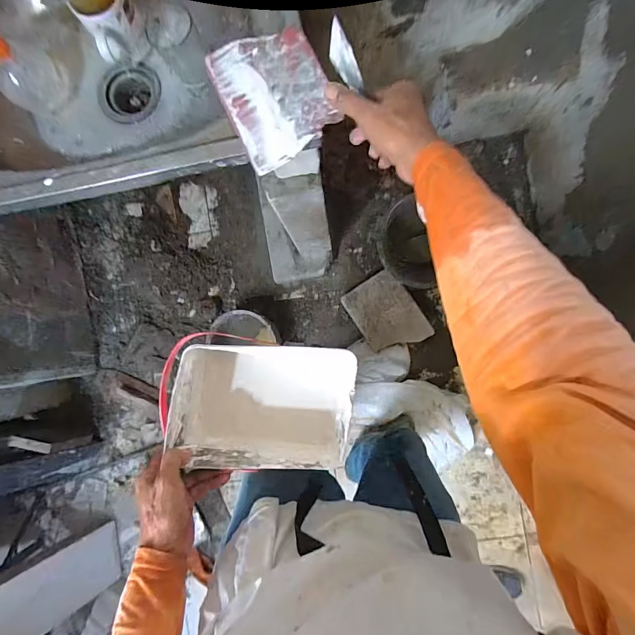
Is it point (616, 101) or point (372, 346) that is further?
point (372, 346)

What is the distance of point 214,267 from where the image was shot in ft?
4.477

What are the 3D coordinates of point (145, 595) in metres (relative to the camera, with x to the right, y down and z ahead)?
(-0.179, 0.288, 0.395)

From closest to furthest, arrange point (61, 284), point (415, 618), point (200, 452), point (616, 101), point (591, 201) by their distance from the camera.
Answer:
point (415, 618)
point (200, 452)
point (616, 101)
point (591, 201)
point (61, 284)

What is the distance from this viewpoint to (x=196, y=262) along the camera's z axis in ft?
4.468

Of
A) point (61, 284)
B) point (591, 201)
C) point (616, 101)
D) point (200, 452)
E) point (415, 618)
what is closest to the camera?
point (415, 618)

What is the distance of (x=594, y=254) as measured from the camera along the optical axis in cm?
101.3

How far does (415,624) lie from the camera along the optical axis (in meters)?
0.288

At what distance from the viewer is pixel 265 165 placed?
47.2 centimetres

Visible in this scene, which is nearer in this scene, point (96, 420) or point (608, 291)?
point (608, 291)

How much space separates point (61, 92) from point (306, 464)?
2.349 ft

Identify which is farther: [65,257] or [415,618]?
[65,257]

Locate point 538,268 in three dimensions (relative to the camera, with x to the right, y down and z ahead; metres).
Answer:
(0.165, -0.036, 0.282)

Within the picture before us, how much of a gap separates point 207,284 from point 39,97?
790mm

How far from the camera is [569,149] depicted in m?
1.042

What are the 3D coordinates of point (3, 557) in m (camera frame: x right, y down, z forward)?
(-1.040, 0.796, 1.259)

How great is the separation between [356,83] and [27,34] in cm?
59.4

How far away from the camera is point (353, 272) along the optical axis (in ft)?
4.389

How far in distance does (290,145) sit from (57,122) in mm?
446

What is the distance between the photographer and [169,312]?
4.512ft

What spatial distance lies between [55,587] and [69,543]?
12.3 centimetres

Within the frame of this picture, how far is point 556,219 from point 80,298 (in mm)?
1597

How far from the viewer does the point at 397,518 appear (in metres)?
0.497
